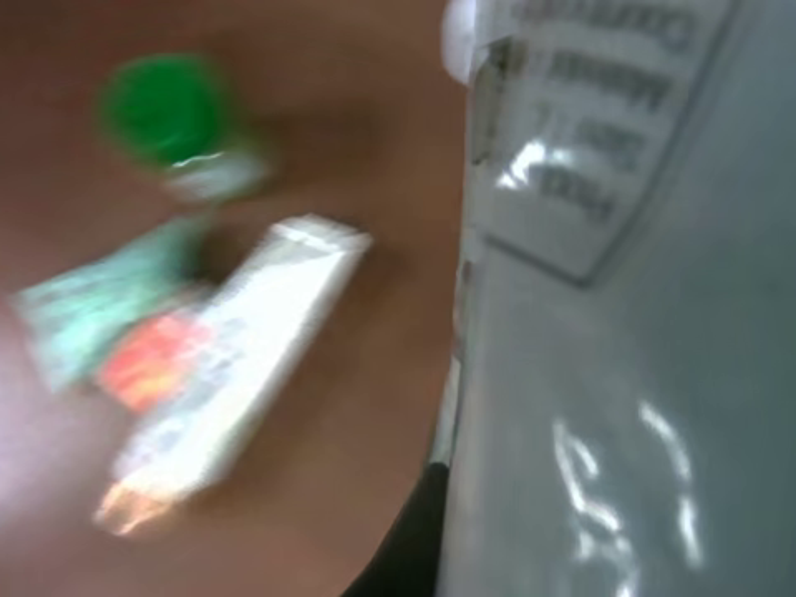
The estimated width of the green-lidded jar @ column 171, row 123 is 65 millimeters.
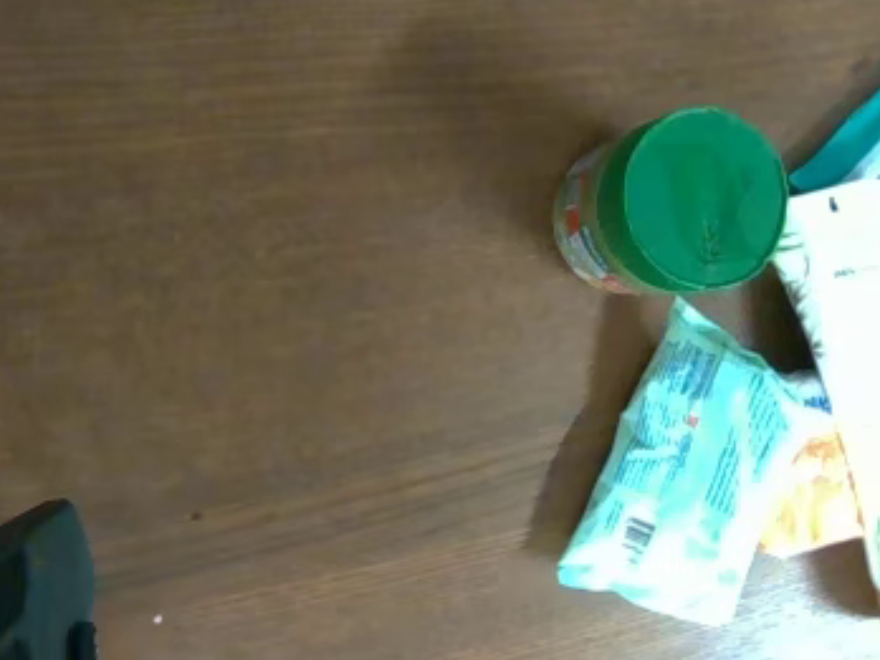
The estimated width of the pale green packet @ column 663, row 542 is 67 millimeters.
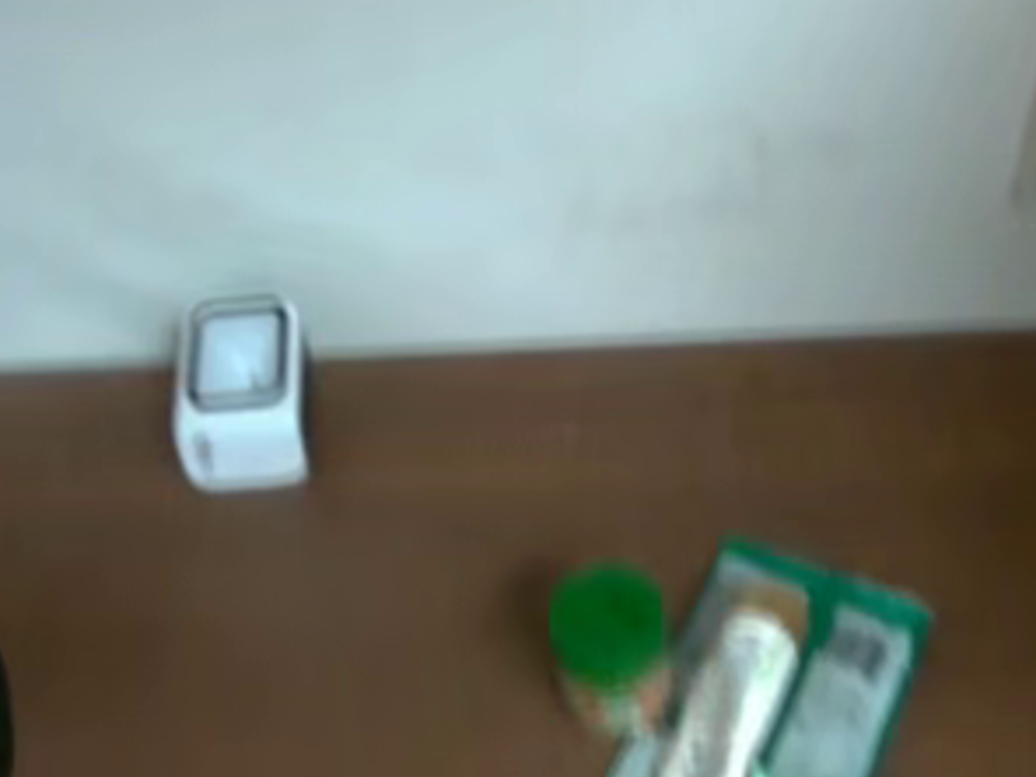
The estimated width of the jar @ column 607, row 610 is 62 millimeters.
